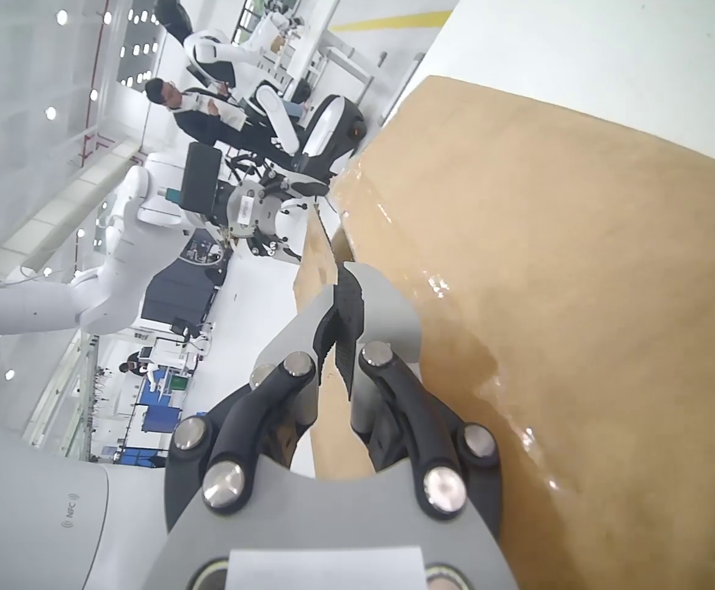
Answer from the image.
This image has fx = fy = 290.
farther one between the spot at pixel (131, 65) and the spot at pixel (198, 115): the spot at pixel (131, 65)
farther item, the spot at pixel (196, 318) vs the spot at pixel (585, 264): the spot at pixel (196, 318)
real distance the spot at pixel (196, 318) to the spot at pixel (198, 115): 3.34 metres
